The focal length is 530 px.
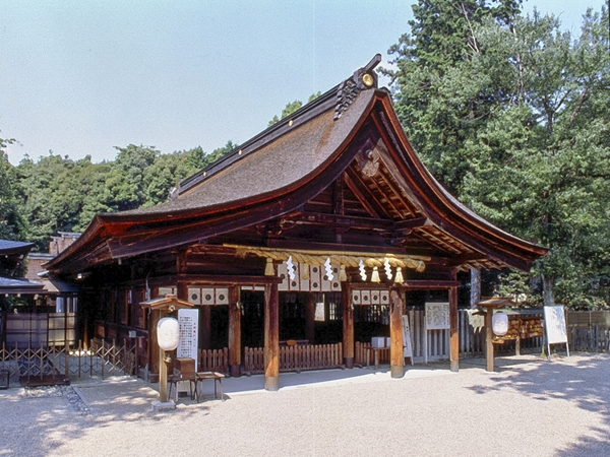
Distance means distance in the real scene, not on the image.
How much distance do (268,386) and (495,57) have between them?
1615 cm

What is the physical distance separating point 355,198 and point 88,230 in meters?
6.24

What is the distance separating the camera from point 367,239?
13.2 m

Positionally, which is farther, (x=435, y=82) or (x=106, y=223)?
(x=435, y=82)

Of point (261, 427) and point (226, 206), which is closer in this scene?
point (261, 427)

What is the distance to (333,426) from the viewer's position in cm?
827

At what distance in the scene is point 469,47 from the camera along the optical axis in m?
26.9

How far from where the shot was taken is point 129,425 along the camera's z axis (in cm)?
826

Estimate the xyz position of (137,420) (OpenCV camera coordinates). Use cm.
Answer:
(-268, 309, 852)

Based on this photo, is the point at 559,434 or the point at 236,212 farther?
the point at 236,212

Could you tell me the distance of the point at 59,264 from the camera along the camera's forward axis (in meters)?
16.9

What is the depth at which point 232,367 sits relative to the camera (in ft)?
41.0

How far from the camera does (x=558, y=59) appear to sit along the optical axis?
1789 centimetres

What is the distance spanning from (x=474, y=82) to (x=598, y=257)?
849cm

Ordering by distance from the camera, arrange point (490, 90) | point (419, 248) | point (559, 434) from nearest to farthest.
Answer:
point (559, 434) < point (419, 248) < point (490, 90)

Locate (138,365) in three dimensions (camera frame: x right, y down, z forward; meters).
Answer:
(-4.15, 3.41, 13.25)

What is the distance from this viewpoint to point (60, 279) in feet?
70.8

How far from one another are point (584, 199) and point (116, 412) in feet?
49.4

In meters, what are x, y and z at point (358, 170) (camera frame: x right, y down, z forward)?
(1.23, -1.34, 12.19)

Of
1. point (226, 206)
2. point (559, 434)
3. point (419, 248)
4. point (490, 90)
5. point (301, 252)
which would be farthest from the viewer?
point (490, 90)

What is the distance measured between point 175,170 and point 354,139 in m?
44.3

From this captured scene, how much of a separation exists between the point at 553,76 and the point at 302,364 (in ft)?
42.7

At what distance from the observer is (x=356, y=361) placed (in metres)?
14.6
